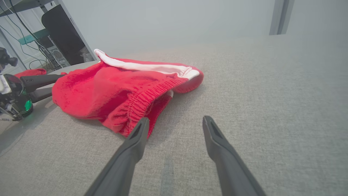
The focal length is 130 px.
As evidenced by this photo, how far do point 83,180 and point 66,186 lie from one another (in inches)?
0.80

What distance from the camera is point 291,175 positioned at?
0.318ft

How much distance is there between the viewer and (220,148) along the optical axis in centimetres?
7.3

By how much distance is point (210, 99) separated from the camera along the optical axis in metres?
0.172

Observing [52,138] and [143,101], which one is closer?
[143,101]

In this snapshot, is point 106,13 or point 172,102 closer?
point 172,102

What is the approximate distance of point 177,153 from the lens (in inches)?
5.16

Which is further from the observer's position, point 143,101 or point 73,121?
point 73,121

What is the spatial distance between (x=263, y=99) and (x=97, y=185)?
173mm

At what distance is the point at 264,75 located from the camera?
188 millimetres

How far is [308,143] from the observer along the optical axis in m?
0.110

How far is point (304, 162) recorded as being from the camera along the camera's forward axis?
0.101 meters

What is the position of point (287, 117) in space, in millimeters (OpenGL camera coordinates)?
(114, -20, -132)

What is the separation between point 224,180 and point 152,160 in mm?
83

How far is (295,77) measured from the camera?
0.173m

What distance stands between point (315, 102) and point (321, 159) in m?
0.067

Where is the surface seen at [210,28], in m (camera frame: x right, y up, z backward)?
(0.161, 0.300, -0.583)
